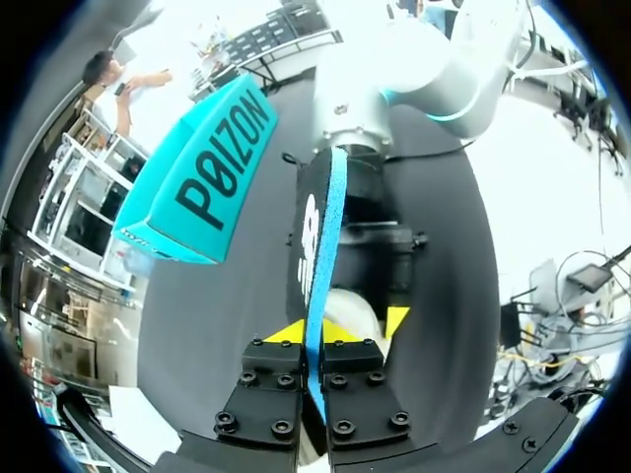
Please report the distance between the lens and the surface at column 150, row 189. about 40.4 cm
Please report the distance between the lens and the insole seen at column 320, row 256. about 8.5 cm
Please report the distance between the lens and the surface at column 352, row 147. about 18.8 cm
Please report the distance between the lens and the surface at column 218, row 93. about 38.9 cm
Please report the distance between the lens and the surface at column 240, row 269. about 31.3 cm
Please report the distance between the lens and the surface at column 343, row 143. about 18.9 cm
